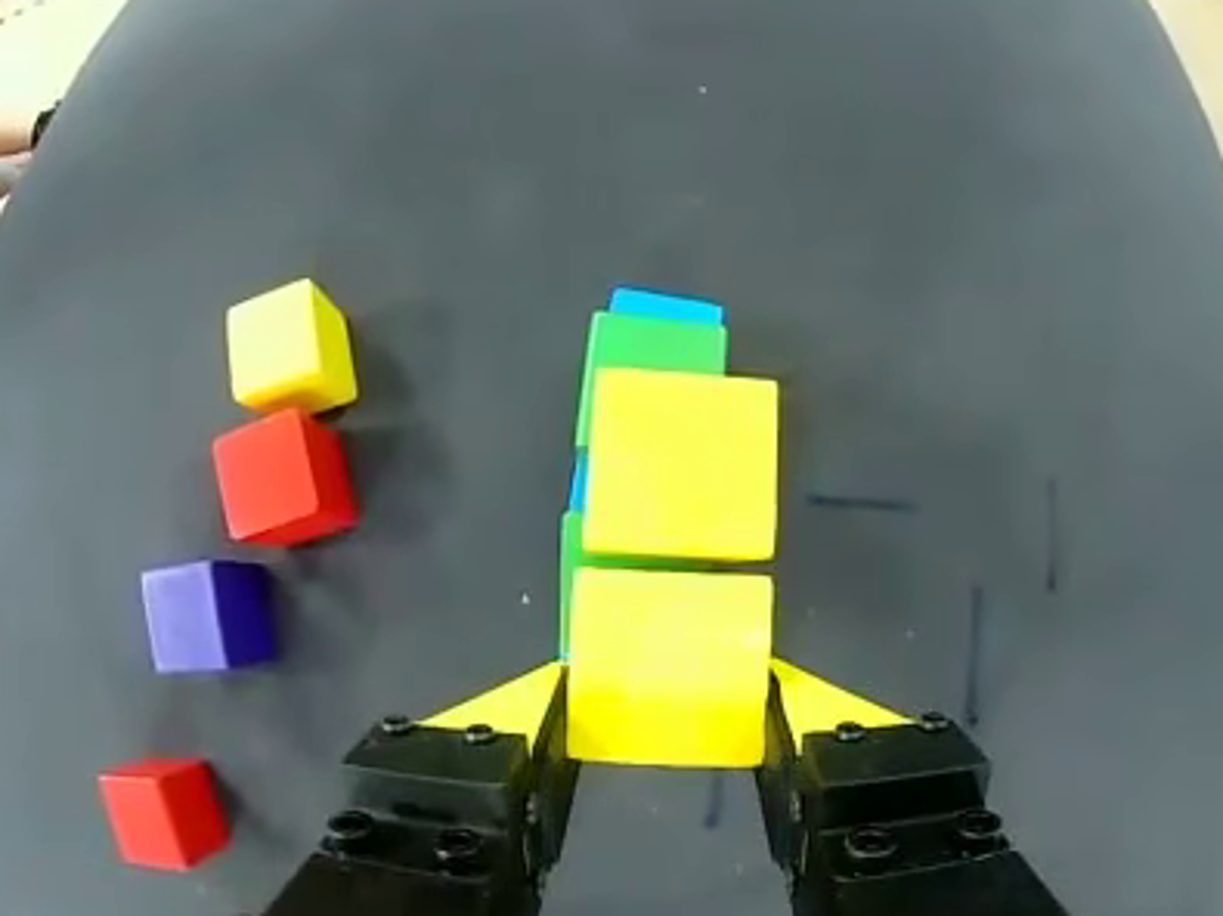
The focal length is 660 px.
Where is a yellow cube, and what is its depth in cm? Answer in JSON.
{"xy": [670, 669], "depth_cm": 9.1}
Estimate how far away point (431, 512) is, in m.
0.181
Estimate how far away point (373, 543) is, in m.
0.176
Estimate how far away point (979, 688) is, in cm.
18.7
